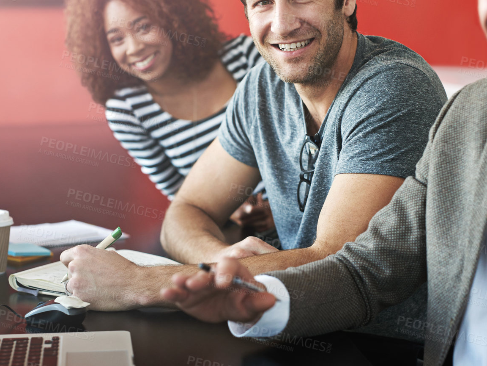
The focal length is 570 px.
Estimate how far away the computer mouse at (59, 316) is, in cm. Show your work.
Endpoints: (25, 316), (85, 316)
Actual size: about 11.2 cm
Size in the image = 85 - 25 = 60 px
Depth = focal length * actual size / size in the image = 570 * 11.2 / 60 = 106.4 cm
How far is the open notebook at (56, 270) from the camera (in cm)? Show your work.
Endpoints: (8, 280), (179, 263)
Actual size: about 38.0 cm
Size in the image = sqrt((179 - 8)^2 + (280 - 263)^2) = 172 px
Depth = focal length * actual size / size in the image = 570 * 38.0 / 172 = 125.9 cm
